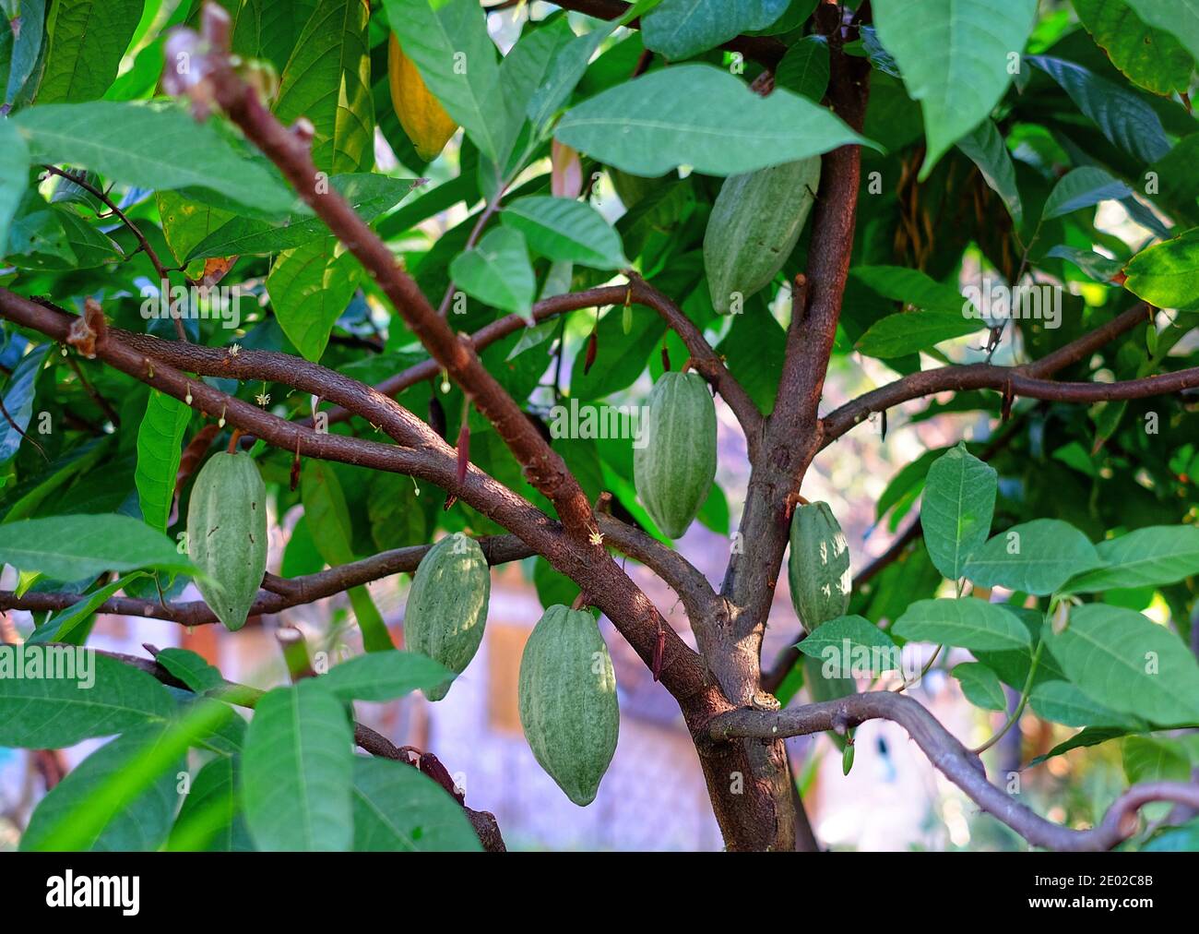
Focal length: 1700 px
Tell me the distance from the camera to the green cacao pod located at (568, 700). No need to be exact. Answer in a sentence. The depth is 1.3 m.
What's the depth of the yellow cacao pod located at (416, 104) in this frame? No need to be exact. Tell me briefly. Somewhere near 1.6 m.
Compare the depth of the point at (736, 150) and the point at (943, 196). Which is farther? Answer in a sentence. That would be the point at (943, 196).
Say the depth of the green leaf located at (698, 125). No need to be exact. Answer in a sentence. Its depth is about 1.0 m.
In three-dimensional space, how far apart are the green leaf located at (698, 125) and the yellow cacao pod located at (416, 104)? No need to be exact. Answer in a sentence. They're about 0.6 m apart.
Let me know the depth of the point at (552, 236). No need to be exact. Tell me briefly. About 1.1 m.
